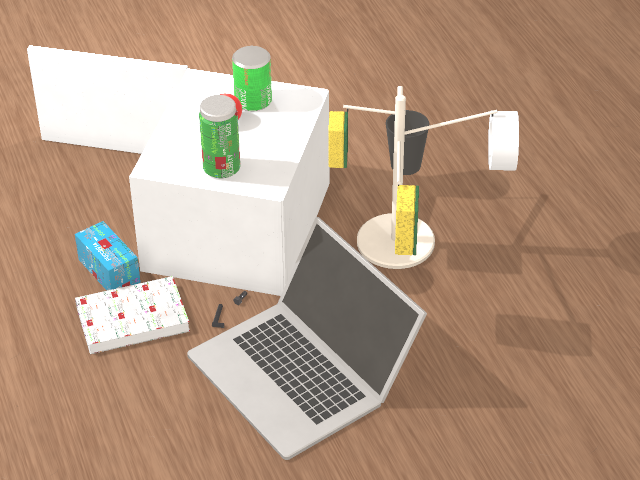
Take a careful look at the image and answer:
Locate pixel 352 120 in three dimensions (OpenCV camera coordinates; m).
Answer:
(0.072, -0.263, 3.421)

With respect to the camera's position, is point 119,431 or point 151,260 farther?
point 151,260

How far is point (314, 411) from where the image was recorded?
9.125 ft

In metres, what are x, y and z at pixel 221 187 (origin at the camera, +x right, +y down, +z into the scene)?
(-0.183, -0.097, 2.883)

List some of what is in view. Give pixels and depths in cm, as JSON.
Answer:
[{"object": "laptop", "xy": [315, 347], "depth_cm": 289.7}, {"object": "jar", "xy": [219, 136], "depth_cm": 282.7}]

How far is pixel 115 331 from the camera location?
114.73 inches

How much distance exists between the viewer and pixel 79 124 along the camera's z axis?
332.1 centimetres

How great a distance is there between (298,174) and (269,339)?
12.49 inches

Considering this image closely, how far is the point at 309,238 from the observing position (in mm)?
2923

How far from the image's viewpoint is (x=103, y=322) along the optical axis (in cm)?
293.2

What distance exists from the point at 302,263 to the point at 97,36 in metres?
1.023

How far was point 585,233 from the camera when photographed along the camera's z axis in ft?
10.312

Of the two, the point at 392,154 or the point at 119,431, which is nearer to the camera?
the point at 119,431

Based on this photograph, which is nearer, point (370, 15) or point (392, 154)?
point (392, 154)

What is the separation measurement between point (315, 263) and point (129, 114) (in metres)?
0.614

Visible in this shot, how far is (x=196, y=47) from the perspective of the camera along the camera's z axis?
3629mm

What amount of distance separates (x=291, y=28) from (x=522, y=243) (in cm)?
89.3

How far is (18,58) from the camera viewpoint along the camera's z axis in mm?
3602
